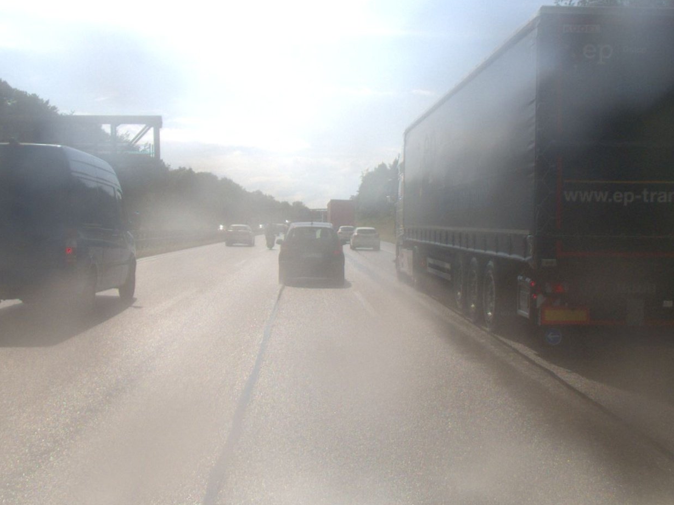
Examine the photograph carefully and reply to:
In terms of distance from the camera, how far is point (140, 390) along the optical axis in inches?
324

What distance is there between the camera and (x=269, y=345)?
462 inches

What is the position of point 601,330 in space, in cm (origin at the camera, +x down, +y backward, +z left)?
(84, -1005, -297)

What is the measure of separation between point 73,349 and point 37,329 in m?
2.27

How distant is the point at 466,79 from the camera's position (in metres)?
15.2

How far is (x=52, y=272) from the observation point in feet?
41.2

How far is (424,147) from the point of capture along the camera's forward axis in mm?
20599

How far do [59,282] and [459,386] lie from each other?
644 cm

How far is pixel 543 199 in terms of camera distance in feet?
33.9

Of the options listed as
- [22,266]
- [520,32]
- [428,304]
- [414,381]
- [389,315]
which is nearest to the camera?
[414,381]

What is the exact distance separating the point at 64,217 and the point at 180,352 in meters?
3.19

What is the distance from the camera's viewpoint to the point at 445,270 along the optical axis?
60.2 ft

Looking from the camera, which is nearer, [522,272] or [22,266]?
[522,272]

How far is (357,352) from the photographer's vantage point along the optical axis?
10774 millimetres

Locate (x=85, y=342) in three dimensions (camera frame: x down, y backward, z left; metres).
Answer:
(1.13, -11.74, 3.33)

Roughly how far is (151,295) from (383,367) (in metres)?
10.6

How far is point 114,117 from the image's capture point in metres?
55.0

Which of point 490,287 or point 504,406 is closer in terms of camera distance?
point 504,406

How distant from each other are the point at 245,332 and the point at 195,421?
6.20 metres

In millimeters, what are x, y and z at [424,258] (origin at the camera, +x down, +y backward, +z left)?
(129, -20513, -2016)

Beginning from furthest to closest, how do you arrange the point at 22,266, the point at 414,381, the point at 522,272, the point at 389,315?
the point at 389,315 > the point at 22,266 > the point at 522,272 > the point at 414,381

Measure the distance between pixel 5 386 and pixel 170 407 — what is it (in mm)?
1933
